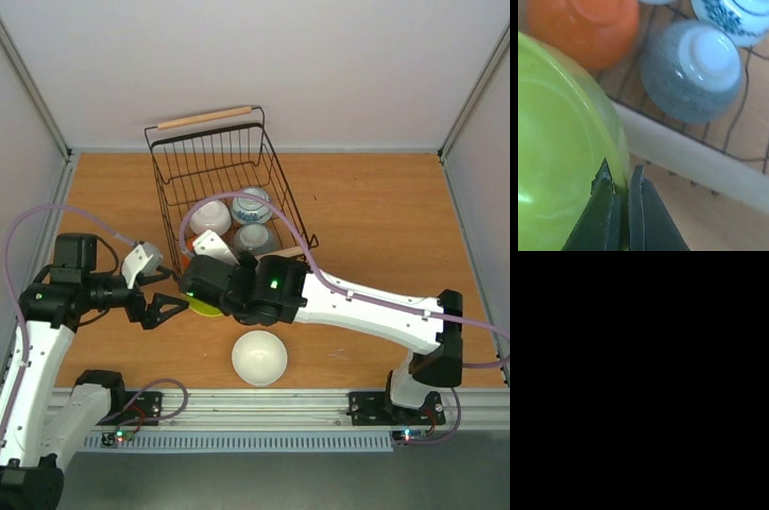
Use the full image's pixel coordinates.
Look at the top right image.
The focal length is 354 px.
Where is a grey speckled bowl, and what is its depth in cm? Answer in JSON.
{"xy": [692, 70], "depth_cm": 34.1}
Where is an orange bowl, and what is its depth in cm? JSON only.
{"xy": [584, 12], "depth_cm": 31.3}
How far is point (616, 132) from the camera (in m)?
0.101
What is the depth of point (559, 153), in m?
0.148
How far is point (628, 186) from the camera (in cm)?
9.0
